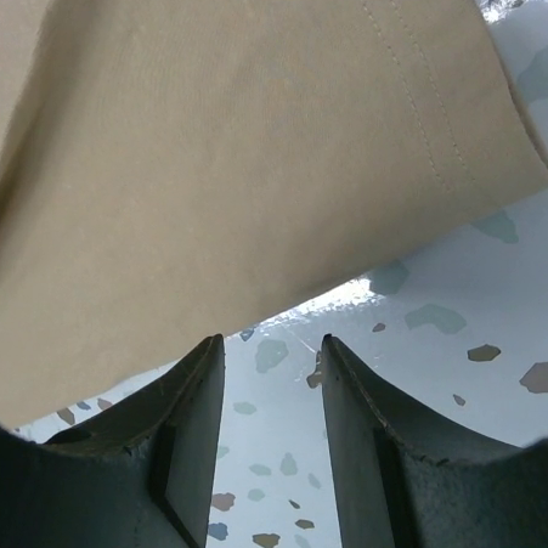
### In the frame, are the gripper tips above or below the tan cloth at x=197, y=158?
below

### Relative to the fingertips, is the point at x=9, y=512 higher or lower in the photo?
lower

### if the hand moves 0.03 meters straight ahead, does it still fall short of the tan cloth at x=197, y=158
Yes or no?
yes

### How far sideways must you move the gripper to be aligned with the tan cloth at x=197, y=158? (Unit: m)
left 0.027 meters

